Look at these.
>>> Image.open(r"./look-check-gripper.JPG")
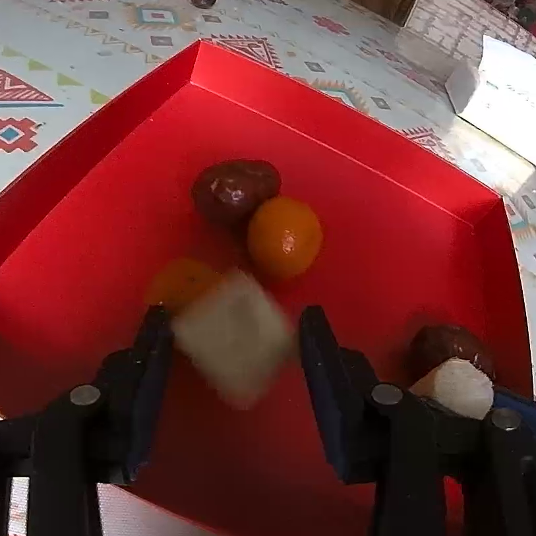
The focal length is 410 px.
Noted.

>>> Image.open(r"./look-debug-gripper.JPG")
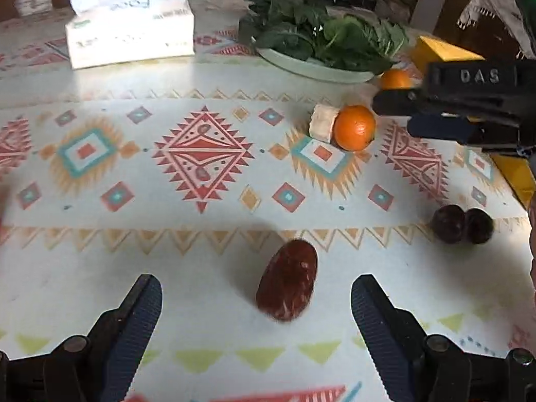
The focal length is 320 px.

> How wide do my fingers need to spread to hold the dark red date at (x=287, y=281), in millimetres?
25 millimetres or so.
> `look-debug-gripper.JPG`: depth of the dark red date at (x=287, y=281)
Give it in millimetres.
It's about 142 millimetres away.
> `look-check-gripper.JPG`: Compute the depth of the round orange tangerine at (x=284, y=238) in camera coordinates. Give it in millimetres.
That's 159 millimetres.
